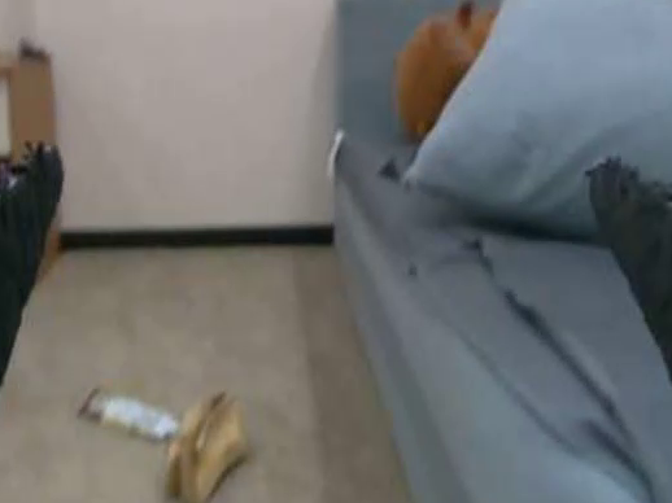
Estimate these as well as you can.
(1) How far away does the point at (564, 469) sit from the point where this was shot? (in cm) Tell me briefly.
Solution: The point at (564, 469) sits 45.0 centimetres from the camera.
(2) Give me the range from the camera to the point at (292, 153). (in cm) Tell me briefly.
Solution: The point at (292, 153) appears at a camera distance of 187.8 centimetres.
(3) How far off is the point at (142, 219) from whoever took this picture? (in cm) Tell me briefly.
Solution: The point at (142, 219) is at a depth of 185.4 centimetres.
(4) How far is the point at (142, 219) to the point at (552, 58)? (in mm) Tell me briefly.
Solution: The point at (142, 219) and the point at (552, 58) sit about 1335 millimetres from each other.
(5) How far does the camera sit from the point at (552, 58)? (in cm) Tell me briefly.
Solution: The point at (552, 58) is at a depth of 84.2 centimetres.
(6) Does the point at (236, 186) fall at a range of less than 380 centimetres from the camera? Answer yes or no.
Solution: Yes
